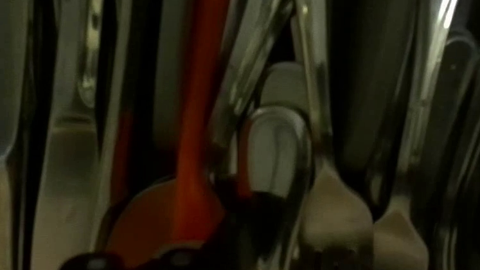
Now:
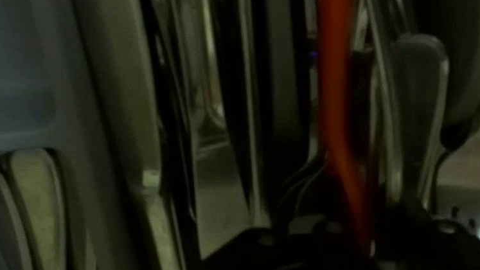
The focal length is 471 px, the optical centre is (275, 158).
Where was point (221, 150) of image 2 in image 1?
[81, 134]
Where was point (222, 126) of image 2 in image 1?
[89, 108]
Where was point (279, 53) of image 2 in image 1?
[164, 43]
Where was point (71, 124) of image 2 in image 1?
out of view
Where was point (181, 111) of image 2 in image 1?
[50, 79]
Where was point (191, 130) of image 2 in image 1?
[54, 102]
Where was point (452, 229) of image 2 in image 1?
on the gripper
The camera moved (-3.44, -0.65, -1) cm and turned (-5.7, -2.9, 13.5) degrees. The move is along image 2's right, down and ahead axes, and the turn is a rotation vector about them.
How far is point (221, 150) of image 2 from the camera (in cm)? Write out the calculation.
In image 1: (81, 134)
Lens distortion: small
Without the rotation = (81, 134) rotated by (5.7, 2.9, -13.5) degrees = (102, 131)
Shift in x = 102 - 221 = -119 px
Pixels from centre = 102 - 275 = -173 px
Depth = (focal length × move right - pixels from centre × move ahead) / shift = (471 × (-3.44) - (-173) × (-1)) / (-119) = (-1620.24 - 173) / (-119) = -1793.24 / (-119) = 15.1 cm
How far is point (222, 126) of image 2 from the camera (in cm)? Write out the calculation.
In image 1: (89, 108)
Lens distortion: small
Without the rotation = (89, 108) rotated by (5.7, 2.9, -13.5) degrees = (102, 104)
Shift in x = 102 - 222 = -120 px
Pixels from centre = 102 - 275 = -173 px
Depth = (focal length × move right - pixels from centre × move ahead) / shift = (471 × (-3.44) - (-173) × (-1)) / (-120) = (-1620.24 - 173) / (-120) = -1793.24 / (-120) = 14.9 cm
